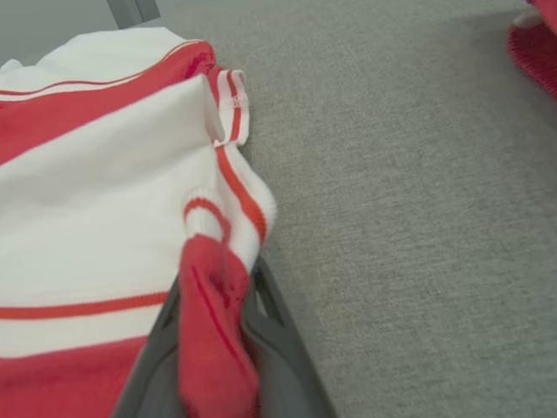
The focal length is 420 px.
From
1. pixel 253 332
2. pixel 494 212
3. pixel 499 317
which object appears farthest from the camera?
pixel 494 212

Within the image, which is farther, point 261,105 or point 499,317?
point 261,105

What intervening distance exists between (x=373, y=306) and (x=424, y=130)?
0.280ft

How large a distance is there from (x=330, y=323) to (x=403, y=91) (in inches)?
4.81

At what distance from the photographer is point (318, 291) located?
143 mm

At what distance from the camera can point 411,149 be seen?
0.592 ft

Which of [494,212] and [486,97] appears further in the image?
[486,97]

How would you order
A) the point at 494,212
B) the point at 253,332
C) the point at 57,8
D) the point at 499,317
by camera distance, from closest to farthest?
the point at 253,332 < the point at 499,317 < the point at 494,212 < the point at 57,8

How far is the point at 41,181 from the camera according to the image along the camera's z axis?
167 mm

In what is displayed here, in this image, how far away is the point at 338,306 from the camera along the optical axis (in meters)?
0.139

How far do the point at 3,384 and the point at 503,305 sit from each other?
0.159 m

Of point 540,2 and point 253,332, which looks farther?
point 540,2

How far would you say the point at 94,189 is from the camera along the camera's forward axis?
0.563 feet

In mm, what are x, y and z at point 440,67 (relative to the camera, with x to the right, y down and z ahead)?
(75, -67, 217)

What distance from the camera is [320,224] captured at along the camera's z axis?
161mm

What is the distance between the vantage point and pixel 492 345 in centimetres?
12.7

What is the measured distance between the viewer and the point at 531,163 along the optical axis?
16.7cm

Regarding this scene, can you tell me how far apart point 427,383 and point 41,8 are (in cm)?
71.6

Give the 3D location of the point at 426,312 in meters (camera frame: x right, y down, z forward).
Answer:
(0.044, 0.032, 0.135)

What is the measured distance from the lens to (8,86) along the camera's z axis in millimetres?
251

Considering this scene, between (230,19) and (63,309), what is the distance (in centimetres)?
24.9

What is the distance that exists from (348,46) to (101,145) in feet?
0.492

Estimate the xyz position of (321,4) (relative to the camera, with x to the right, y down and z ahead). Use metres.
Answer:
(0.028, -0.137, 0.296)
